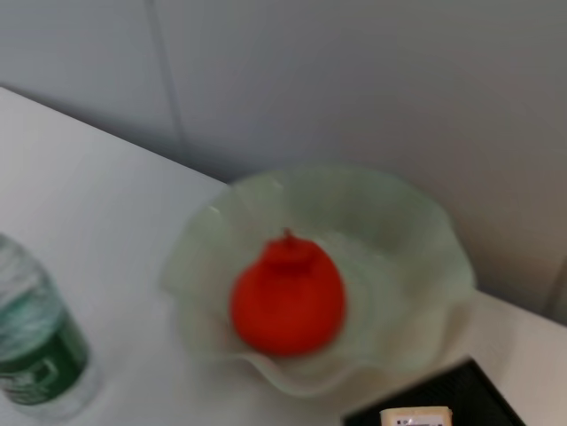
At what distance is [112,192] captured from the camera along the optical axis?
1.814 feet

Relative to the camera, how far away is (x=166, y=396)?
38.1 centimetres

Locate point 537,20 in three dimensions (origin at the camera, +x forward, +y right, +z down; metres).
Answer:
(0.310, 0.142, -0.111)

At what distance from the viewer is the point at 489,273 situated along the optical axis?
1.506 ft

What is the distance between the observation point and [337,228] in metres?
0.47

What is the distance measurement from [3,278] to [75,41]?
37.2cm

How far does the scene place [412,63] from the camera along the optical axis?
0.37 meters

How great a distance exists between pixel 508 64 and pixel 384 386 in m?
0.23

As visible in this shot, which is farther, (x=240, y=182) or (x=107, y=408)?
(x=240, y=182)

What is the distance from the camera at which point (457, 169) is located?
409mm

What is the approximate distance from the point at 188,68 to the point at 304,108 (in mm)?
131

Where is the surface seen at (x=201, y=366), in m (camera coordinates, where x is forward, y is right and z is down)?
(0.396, -0.065, 0.111)

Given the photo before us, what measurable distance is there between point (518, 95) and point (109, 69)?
1.393 ft

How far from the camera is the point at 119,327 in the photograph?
428mm

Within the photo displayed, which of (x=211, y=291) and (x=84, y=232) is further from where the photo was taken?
(x=84, y=232)

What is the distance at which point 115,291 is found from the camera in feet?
1.50

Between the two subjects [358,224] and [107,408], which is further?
[358,224]

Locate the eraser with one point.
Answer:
(415, 415)
